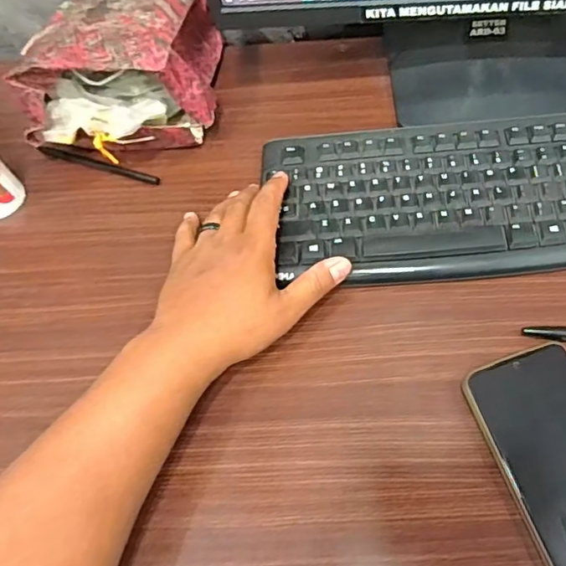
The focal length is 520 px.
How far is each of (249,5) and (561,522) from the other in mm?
459

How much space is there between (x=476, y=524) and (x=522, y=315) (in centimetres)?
14.8

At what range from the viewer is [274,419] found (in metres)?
0.367

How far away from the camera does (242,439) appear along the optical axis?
0.366 metres

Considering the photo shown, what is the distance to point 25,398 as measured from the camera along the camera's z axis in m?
0.420

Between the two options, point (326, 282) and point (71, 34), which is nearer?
point (326, 282)

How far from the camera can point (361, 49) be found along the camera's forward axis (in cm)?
55.9

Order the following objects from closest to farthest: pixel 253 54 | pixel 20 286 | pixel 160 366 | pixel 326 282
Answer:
pixel 160 366 → pixel 326 282 → pixel 20 286 → pixel 253 54

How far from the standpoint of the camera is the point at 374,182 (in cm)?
43.0

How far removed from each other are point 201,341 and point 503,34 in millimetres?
413

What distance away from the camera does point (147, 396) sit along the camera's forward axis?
332 millimetres

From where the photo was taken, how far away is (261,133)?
0.519m

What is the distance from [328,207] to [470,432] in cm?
20.6

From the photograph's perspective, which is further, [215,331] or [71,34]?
[71,34]

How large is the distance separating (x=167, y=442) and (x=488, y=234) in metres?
0.269

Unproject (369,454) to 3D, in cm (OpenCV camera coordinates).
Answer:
(6.0, 11.2, 33.9)

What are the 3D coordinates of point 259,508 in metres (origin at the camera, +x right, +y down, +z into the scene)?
(-0.011, 0.144, 0.341)

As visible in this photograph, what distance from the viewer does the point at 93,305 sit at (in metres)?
0.452

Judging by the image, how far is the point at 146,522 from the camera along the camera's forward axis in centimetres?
35.1

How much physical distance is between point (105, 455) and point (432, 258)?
0.253 meters

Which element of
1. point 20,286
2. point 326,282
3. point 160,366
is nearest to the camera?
point 160,366

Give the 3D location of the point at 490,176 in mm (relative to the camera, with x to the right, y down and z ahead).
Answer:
(173, -88, 406)

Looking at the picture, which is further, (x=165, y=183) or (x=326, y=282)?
(x=165, y=183)
